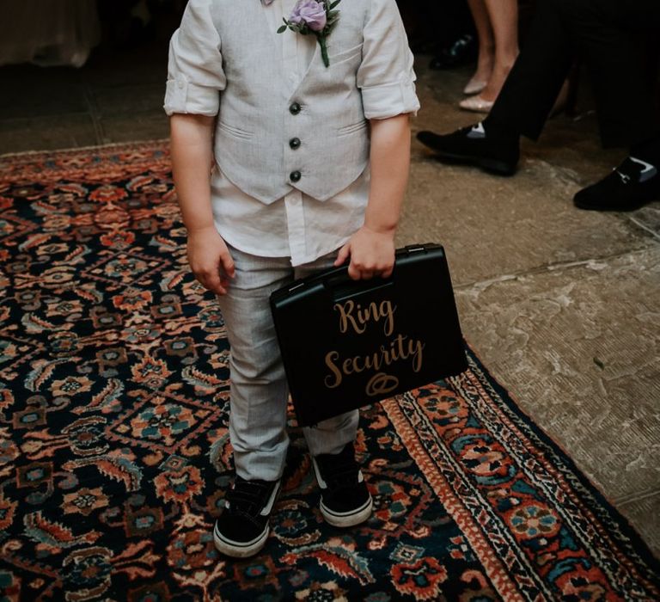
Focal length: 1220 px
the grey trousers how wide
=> ~19 centimetres.
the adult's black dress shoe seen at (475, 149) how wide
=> ~10 centimetres.
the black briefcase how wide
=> ~25 centimetres.
